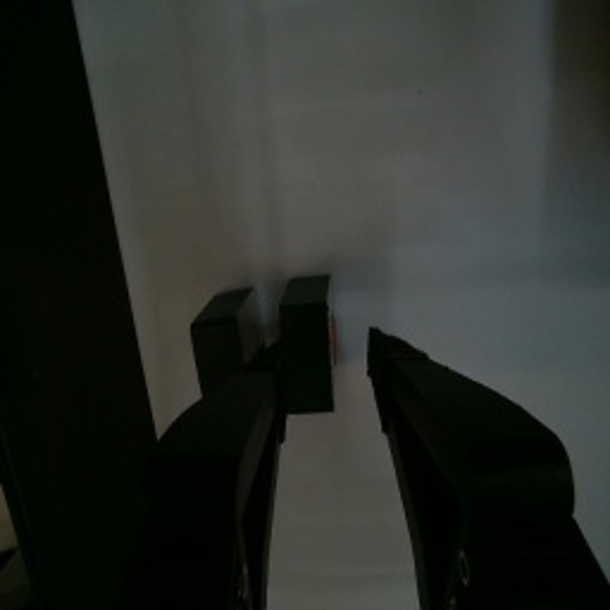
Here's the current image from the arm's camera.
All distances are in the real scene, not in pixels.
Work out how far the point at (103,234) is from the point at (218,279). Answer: around 0.059 meters
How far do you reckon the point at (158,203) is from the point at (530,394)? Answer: around 0.199 meters
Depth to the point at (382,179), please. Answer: around 0.169 meters
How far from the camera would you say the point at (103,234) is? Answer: around 0.183 meters
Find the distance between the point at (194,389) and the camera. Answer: around 0.202 meters
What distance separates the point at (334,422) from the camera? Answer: around 0.200 meters
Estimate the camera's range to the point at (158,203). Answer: around 0.180 meters
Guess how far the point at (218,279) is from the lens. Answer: around 0.186 meters
